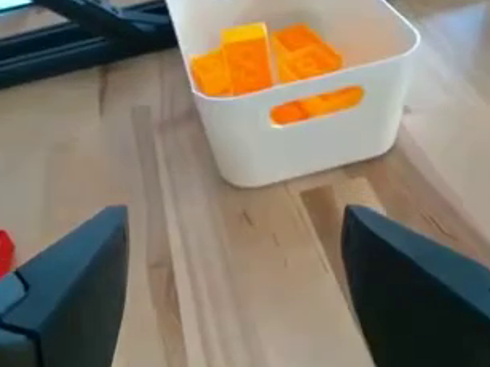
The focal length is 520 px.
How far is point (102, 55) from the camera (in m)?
0.496
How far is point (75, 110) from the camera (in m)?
0.451
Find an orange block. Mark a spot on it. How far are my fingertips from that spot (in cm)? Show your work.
Where the fingertips would meet: pixel (241, 227), depth ~ 10.9 cm
Orange block: pixel (243, 40), depth ~ 36.4 cm
Ahead = object depth - fingertip depth = 36.4 - 10.9 = 25.5 cm
Right of the fingertips ~ 2.6 cm
Down from the fingertips ~ -8.8 cm
Straight-line distance = sqrt(ahead**2 + right**2 + down**2) = sqrt(25.5**2 + 2.6**2 + (-8.8)**2) = 27.1 cm
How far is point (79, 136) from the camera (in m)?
0.423
